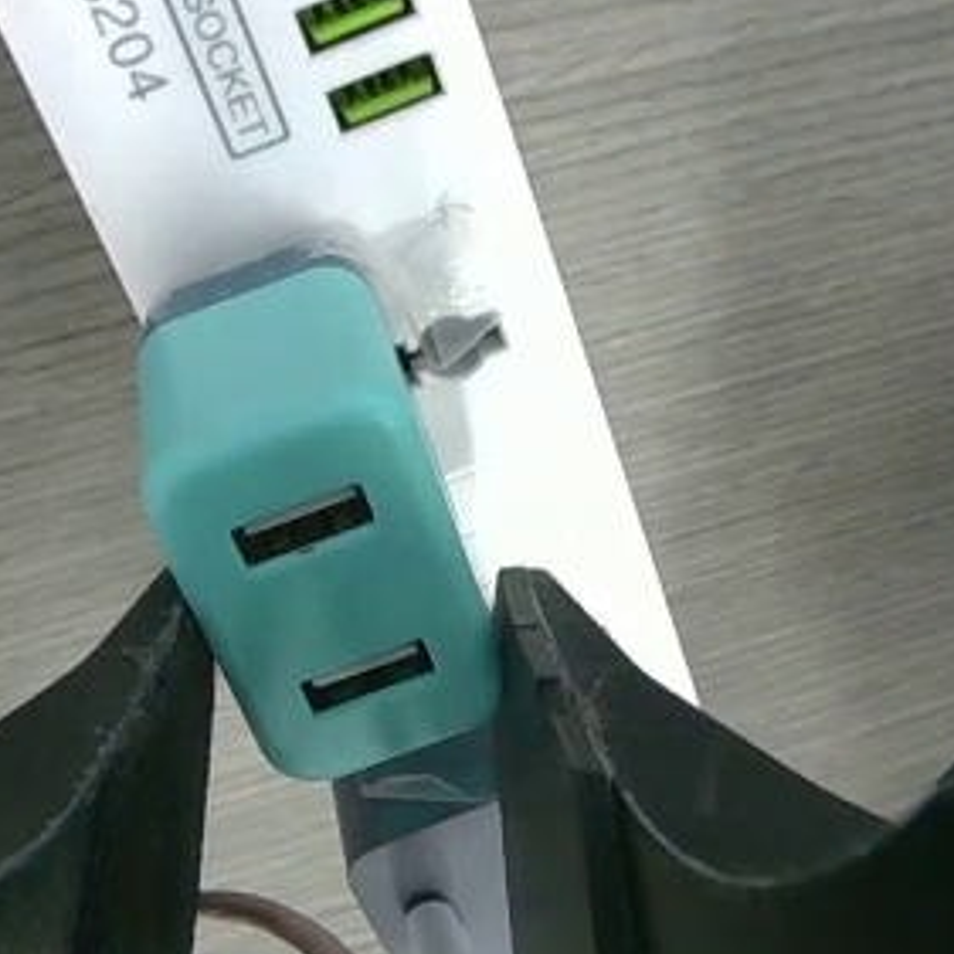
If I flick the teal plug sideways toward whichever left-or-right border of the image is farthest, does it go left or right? Right
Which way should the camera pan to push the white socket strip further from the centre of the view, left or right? Right
